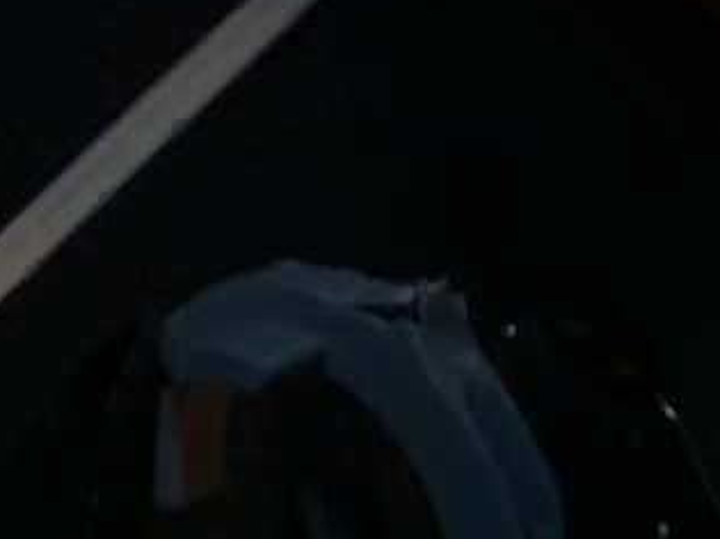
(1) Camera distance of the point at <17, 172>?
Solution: about 67.8 centimetres
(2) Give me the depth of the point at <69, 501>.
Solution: about 7.5 centimetres
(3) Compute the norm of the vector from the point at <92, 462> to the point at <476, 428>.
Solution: about 3.3 centimetres
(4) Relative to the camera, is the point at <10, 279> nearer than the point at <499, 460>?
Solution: no
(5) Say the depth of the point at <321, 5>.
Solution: about 71.2 centimetres
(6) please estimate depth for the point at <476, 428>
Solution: about 7.9 centimetres
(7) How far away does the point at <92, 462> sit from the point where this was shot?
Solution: about 7.8 centimetres
